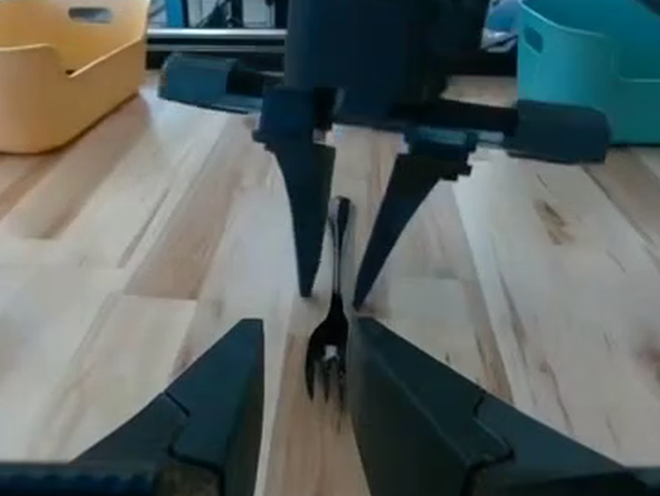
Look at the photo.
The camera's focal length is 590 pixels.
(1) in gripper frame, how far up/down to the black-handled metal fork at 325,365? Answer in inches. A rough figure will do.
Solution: down by 3 inches
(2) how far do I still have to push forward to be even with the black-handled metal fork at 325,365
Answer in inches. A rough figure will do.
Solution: 4 inches
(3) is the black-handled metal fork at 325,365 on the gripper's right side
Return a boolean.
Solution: true
